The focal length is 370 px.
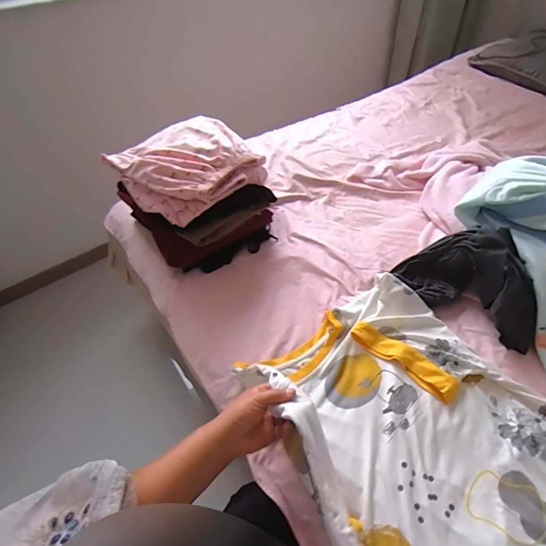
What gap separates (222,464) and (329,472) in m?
0.135

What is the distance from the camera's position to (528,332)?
0.608 meters

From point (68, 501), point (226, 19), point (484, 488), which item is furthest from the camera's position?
point (226, 19)

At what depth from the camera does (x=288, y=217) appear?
2.917 ft

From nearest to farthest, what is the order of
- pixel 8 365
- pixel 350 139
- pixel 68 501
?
1. pixel 68 501
2. pixel 350 139
3. pixel 8 365

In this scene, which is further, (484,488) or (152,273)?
(152,273)

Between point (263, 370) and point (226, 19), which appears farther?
point (226, 19)

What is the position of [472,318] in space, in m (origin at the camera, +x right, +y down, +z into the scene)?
(0.374, 0.085, 0.667)

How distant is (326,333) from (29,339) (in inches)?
46.97

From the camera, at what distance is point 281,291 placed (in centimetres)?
76.0

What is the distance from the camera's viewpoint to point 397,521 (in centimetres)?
47.8

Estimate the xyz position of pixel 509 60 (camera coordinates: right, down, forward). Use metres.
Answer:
(0.899, -0.807, 1.335)

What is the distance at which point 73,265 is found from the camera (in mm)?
1522

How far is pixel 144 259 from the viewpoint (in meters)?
0.884

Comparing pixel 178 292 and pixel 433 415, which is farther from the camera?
pixel 178 292

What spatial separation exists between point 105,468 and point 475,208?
74.3cm

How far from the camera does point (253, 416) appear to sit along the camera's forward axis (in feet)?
1.579

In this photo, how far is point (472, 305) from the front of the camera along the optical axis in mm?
678

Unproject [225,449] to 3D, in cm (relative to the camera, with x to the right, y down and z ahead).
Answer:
(-5.8, 22.2, 46.7)

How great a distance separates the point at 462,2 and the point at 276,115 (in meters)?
1.023

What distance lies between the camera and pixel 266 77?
178.3 cm

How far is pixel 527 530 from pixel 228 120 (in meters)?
1.872

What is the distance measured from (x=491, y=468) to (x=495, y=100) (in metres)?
1.248
